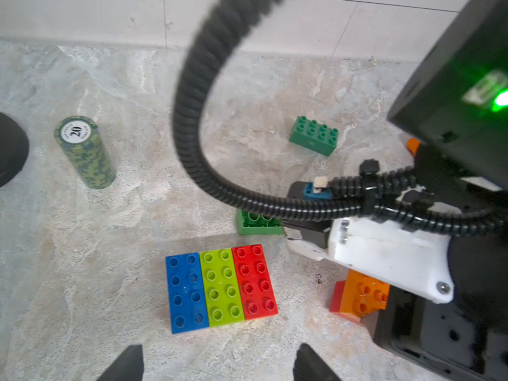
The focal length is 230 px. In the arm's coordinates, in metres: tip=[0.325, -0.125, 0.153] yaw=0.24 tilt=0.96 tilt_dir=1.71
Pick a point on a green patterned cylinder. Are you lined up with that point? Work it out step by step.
Green patterned cylinder: at (78, 134)
Going straight down, the gripper lands at: (198, 350)
Error right in the image: about -0.124 m
Error up in the image: about 0.170 m
Image right, in the arm's axes = (cos(yaw), sin(yaw)) = (cos(0.24), sin(0.24)) = (0.971, 0.238)
Image up, in the arm's axes = (-sin(yaw), cos(yaw)) = (-0.238, 0.971)
Move = error right * image right + error up * image up = -0.124 * (0.971, 0.238) + 0.170 * (-0.238, 0.971) = (-0.161, 0.136) m
Target = tip + move = (0.325, -0.125) + (-0.161, 0.136) = (0.164, 0.011) m
Distance to move = sqrt((-0.161)^2 + 0.136^2) = 0.211 m
Lined up (within 0.02 m)? 0.211 >= 0.02, so no
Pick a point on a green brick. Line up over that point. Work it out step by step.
Green brick: at (219, 278)
Going straight down, the gripper lands at: (198, 350)
Error right in the image: about 0.015 m
Error up in the image: about 0.054 m
Image right, in the arm's axes = (cos(yaw), sin(yaw)) = (cos(0.24), sin(0.24)) = (0.971, 0.238)
Image up, in the arm's axes = (-sin(yaw), cos(yaw)) = (-0.238, 0.971)
Move = error right * image right + error up * image up = 0.015 * (0.971, 0.238) + 0.054 * (-0.238, 0.971) = (0.002, 0.056) m
Target = tip + move = (0.325, -0.125) + (0.002, 0.056) = (0.327, -0.069) m
Distance to move = sqrt(0.002^2 + 0.056^2) = 0.056 m
Lined up before moving (within 0.02 m)? 0.056 >= 0.02, so no
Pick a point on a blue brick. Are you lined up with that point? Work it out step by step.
Blue brick: at (184, 288)
Going straight down, the gripper lands at: (198, 350)
Error right in the image: about -0.016 m
Error up in the image: about 0.045 m
Image right, in the arm's axes = (cos(yaw), sin(yaw)) = (cos(0.24), sin(0.24)) = (0.971, 0.238)
Image up, in the arm's axes = (-sin(yaw), cos(yaw)) = (-0.238, 0.971)
Move = error right * image right + error up * image up = -0.016 * (0.971, 0.238) + 0.045 * (-0.238, 0.971) = (-0.026, 0.040) m
Target = tip + move = (0.325, -0.125) + (-0.026, 0.040) = (0.299, -0.085) m
Distance to move = sqrt((-0.026)^2 + 0.040^2) = 0.048 m
Lined up (within 0.02 m)? 0.048 >= 0.02, so no
